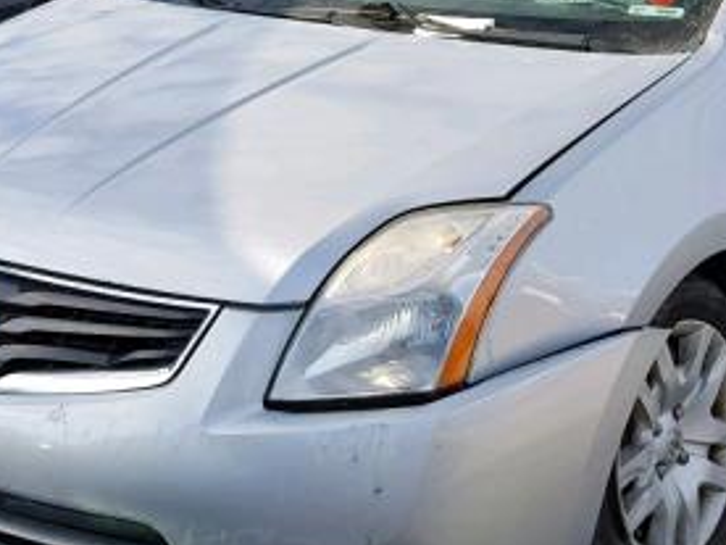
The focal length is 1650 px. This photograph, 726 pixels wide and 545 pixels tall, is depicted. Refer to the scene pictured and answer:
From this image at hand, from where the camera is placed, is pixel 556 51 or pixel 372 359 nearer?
pixel 372 359

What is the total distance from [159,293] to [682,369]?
1076mm

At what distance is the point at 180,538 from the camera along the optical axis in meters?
2.72

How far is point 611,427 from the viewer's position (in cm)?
288

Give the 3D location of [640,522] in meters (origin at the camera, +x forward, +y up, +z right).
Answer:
(3.17, -0.48, 0.53)

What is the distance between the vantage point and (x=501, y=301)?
2746 mm

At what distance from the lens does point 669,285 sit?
3005 mm

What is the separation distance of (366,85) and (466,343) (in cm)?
81

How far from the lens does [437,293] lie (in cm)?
274

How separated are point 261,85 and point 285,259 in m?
0.73

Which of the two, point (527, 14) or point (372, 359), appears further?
point (527, 14)

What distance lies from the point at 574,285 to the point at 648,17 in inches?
35.5

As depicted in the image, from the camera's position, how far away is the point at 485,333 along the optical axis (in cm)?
273

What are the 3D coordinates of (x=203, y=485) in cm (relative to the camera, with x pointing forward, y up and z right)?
(267, -34, -25)

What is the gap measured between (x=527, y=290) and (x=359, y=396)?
34cm

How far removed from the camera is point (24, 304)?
2.85 meters

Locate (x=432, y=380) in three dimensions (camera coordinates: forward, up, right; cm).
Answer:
(270, -18, 11)

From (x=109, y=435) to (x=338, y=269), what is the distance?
46 centimetres

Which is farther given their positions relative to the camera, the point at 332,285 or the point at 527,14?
the point at 527,14

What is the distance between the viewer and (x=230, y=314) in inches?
107

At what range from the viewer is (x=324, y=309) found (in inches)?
107
